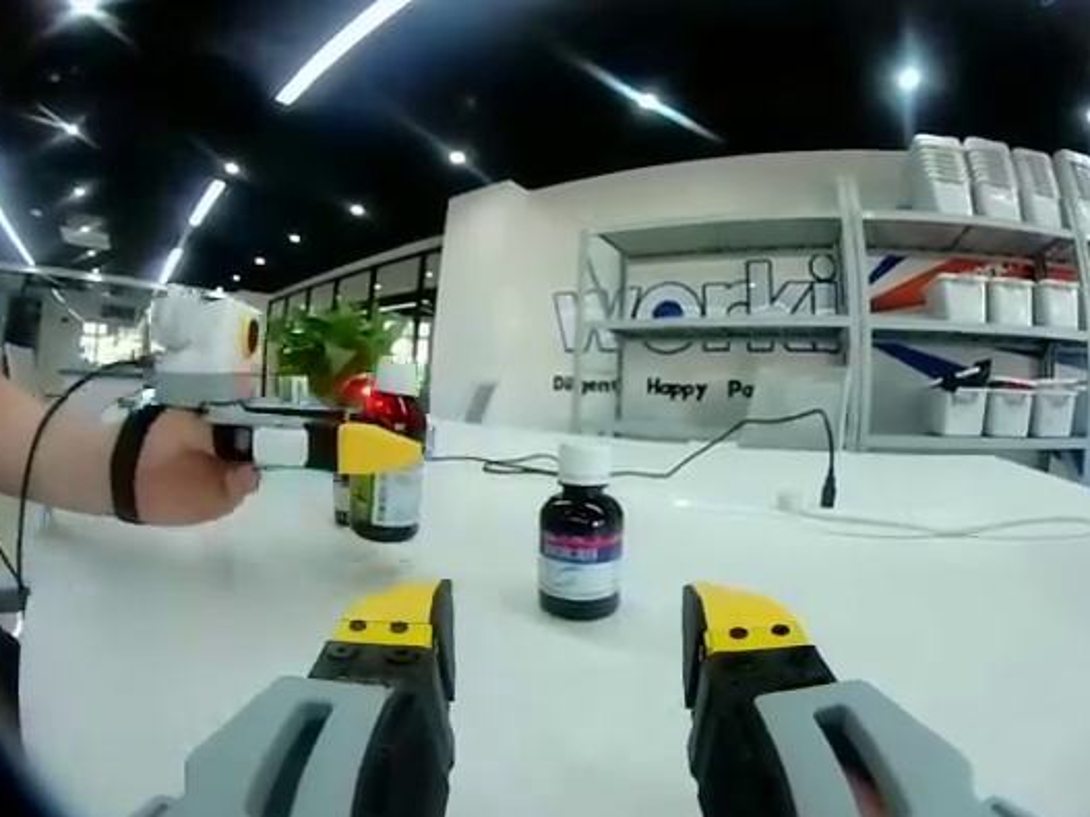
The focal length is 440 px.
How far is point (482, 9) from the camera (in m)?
1.73
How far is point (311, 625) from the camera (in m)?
0.17
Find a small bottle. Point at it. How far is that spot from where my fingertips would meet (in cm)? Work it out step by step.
Where the fingertips would meet: pixel (618, 556), depth ≈ 12.8 cm
Small bottle: pixel (580, 524), depth ≈ 21.9 cm
Ahead = object depth - fingertip depth = 21.9 - 12.8 = 9.1 cm
Right of the fingertips ≈ -1.2 cm
Down from the fingertips ≈ 2.1 cm
Straight-line distance = sqrt(ahead^2 + right^2 + down^2) = sqrt(9.1^2 + (-1.2)^2 + 2.1^2) = 9.4 cm
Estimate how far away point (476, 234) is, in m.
3.35
